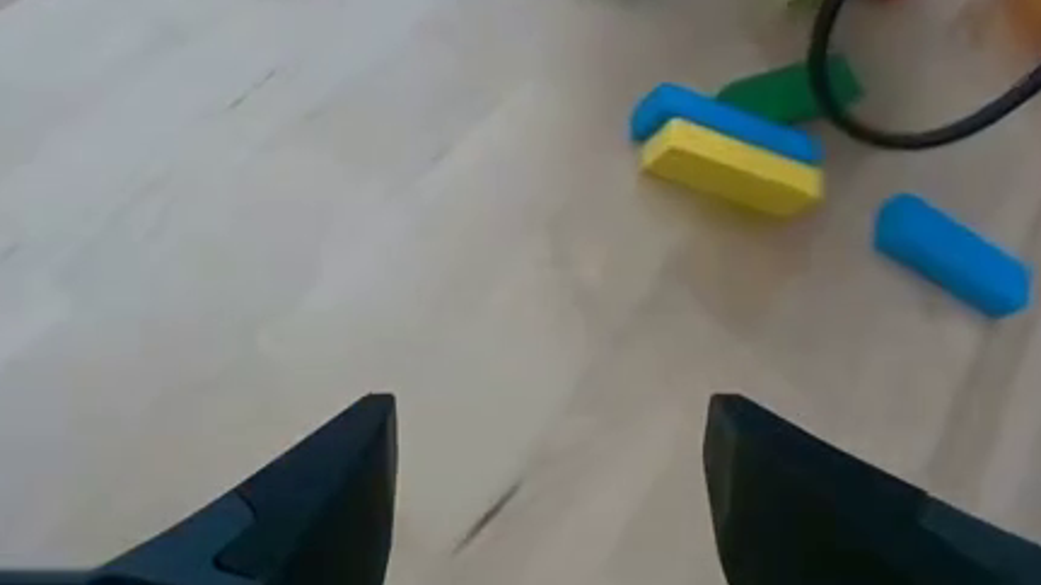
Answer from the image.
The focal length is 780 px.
**Please check if the blue block at (928,242)'s width goes beyond 40 millimetres. (yes/no)**
no

**In this picture, how far from the camera is the yellow block at (694,155)? No need to be exact. Spell it out.**
three hundred eleven millimetres

**how long the blue block at (928,242) in real life
No need to be exact. Spell it out.**
eighty millimetres

**If I'm looking through this camera, how far away is the blue block at (928,242)? No need to be exact. Spell it out.**
three hundred fifty millimetres

